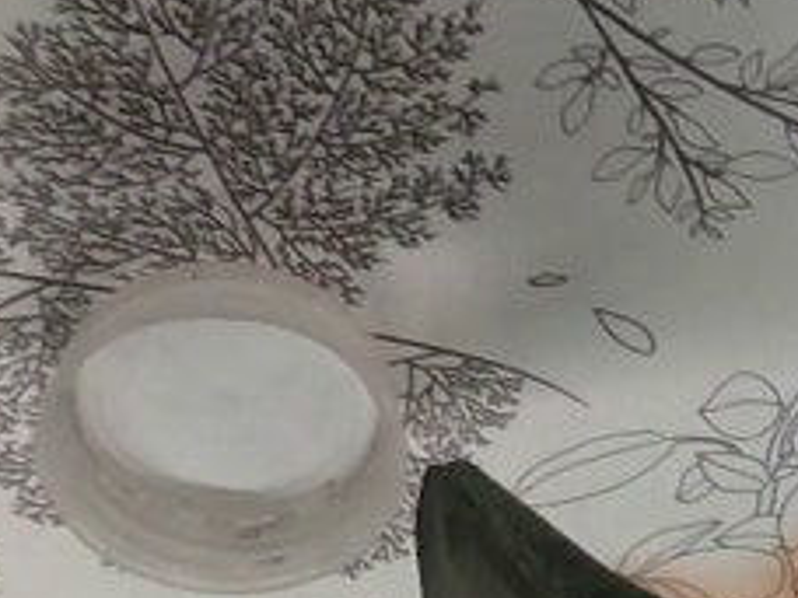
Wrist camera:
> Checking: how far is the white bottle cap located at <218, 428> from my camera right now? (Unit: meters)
The white bottle cap located at <218, 428> sits about 0.159m away.
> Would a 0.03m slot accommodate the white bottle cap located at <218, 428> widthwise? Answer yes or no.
no
